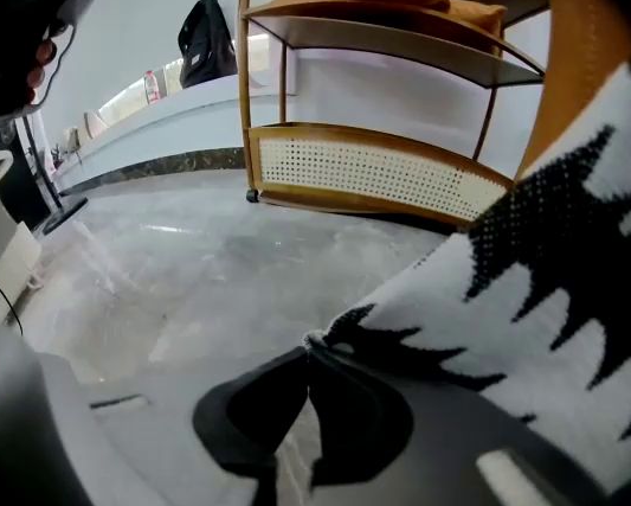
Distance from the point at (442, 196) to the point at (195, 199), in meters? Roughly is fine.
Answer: 0.71
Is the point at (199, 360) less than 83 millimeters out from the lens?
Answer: no
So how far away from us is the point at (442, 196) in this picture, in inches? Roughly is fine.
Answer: 14
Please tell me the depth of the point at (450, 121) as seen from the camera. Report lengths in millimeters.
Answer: 482
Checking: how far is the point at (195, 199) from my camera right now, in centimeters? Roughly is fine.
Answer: 52
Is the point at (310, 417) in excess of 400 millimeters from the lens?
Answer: no
